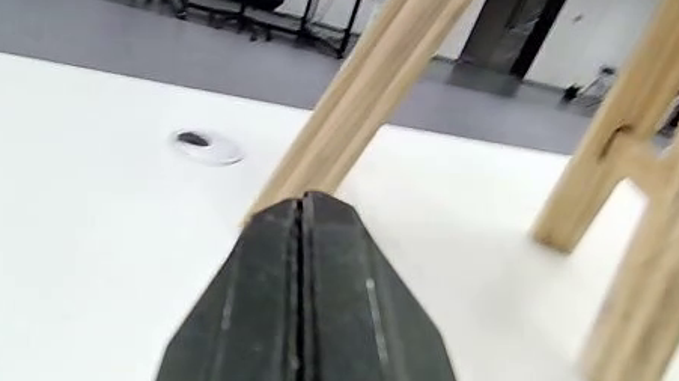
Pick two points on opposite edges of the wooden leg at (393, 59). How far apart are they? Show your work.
Actual span ~ 3.5 cm
Edges: (363, 38), (417, 76)
Apparent span = sqrt((417 - 363)**2 + (76 - 38)**2) = 66 px
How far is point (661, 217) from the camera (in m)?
0.255
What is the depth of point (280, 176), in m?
0.268
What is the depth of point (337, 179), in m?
0.264
